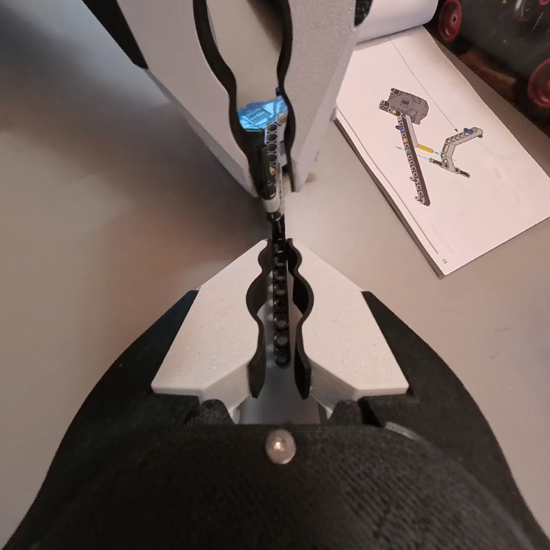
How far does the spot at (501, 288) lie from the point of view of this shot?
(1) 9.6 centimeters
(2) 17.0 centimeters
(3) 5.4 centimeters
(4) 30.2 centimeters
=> 2
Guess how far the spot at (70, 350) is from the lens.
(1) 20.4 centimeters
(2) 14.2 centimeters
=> 2
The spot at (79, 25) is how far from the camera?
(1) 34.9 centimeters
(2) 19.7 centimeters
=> 2
